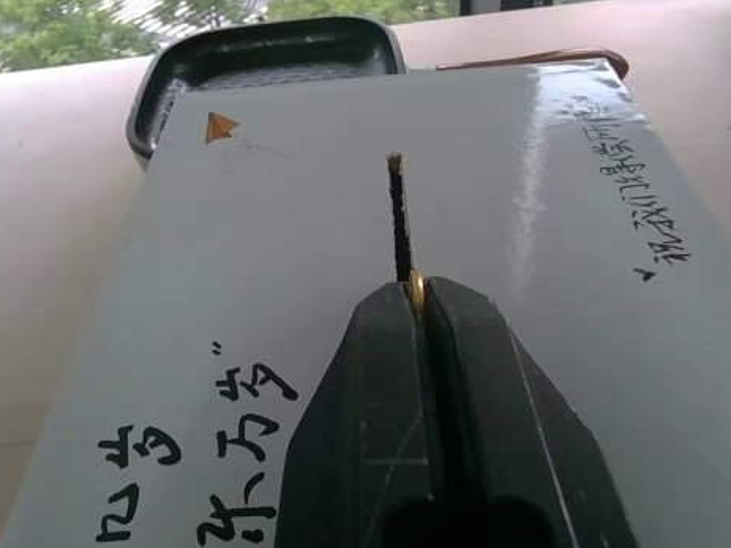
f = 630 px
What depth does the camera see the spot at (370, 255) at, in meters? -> 0.12 meters
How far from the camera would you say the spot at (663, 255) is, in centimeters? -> 12 centimeters
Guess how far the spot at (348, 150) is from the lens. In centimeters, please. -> 15 centimeters
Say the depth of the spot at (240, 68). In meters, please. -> 0.42 meters
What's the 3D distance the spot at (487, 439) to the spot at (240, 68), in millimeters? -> 402 millimeters
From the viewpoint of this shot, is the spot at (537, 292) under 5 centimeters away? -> No
